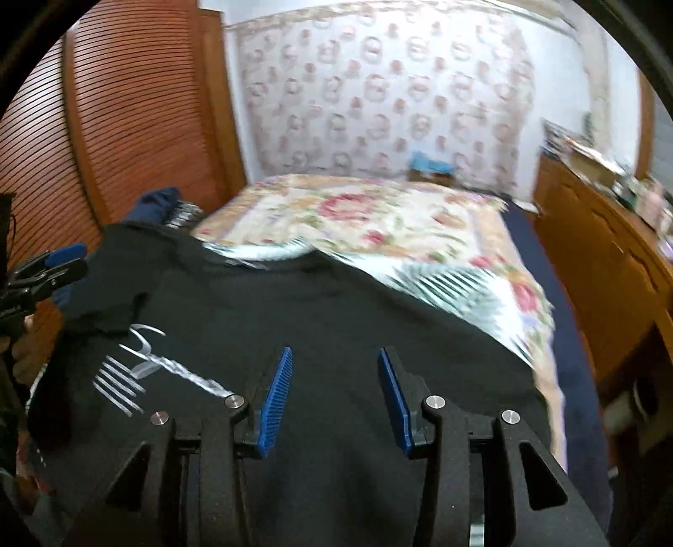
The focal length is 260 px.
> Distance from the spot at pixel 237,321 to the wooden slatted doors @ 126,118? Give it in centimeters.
92.0 cm.
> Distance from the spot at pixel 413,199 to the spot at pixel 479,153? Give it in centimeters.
99.0 cm.
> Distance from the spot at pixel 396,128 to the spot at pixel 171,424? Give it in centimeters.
196.8 cm.
